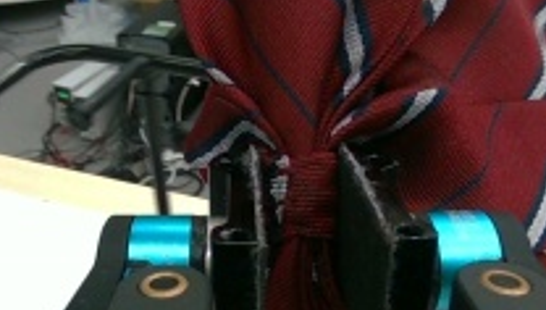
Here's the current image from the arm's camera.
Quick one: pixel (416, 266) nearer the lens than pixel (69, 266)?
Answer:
Yep
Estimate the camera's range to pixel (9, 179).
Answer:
Pixel (9, 179) has a depth from the camera of 0.521 m.
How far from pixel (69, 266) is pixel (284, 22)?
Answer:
The actual distance between pixel (284, 22) and pixel (69, 266) is close to 0.361 m.
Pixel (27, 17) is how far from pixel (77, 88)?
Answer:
Pixel (77, 88) and pixel (27, 17) are 1.239 m apart.
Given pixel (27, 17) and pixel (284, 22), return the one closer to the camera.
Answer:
Between pixel (284, 22) and pixel (27, 17), the nearer to the camera turns out to be pixel (284, 22).
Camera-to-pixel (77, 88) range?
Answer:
The range from the camera to pixel (77, 88) is 1.724 m.
